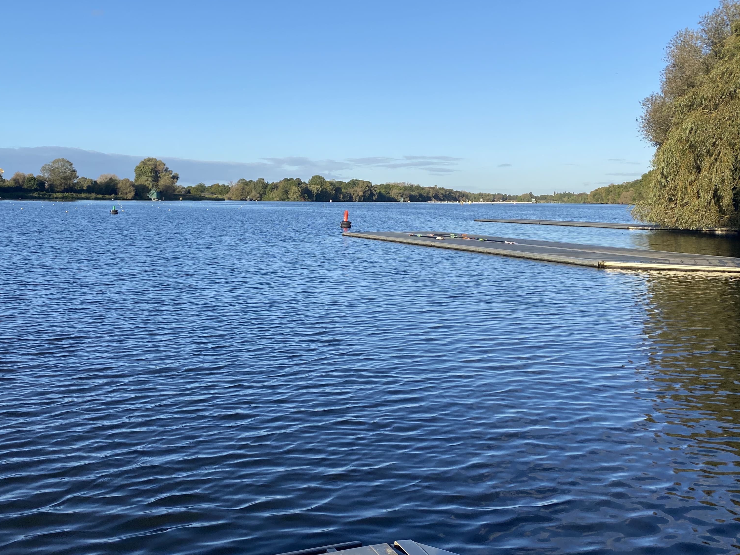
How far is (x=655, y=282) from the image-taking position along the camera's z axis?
20.4m

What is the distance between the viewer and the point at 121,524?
199 inches

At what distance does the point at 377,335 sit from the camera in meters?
12.5

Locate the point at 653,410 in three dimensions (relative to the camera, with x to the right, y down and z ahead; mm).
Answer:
(3431, 1609, 8253)

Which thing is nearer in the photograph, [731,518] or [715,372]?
[731,518]

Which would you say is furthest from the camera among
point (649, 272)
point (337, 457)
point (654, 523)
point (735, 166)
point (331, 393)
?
point (735, 166)

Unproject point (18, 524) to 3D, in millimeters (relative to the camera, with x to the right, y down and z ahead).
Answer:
(-2735, 1922, 5037)

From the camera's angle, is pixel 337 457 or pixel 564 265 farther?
pixel 564 265

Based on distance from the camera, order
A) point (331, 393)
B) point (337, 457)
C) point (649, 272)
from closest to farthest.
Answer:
point (337, 457)
point (331, 393)
point (649, 272)

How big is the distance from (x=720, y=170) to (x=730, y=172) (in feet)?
1.46

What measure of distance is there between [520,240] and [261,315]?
80.0 feet

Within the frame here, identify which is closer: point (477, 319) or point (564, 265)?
point (477, 319)

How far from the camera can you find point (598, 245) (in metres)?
35.2

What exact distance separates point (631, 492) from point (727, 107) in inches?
1182

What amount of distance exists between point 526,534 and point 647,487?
160 centimetres

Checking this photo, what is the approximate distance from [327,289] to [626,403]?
37.5 ft

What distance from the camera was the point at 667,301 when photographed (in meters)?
16.7

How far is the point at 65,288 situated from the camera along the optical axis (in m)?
18.1

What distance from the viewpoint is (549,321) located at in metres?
14.1

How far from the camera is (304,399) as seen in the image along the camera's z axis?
8415mm

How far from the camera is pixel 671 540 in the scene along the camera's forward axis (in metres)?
5.04

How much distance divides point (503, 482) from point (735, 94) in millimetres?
30993

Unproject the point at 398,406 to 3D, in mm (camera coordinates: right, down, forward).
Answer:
(348, 1588, 8210)
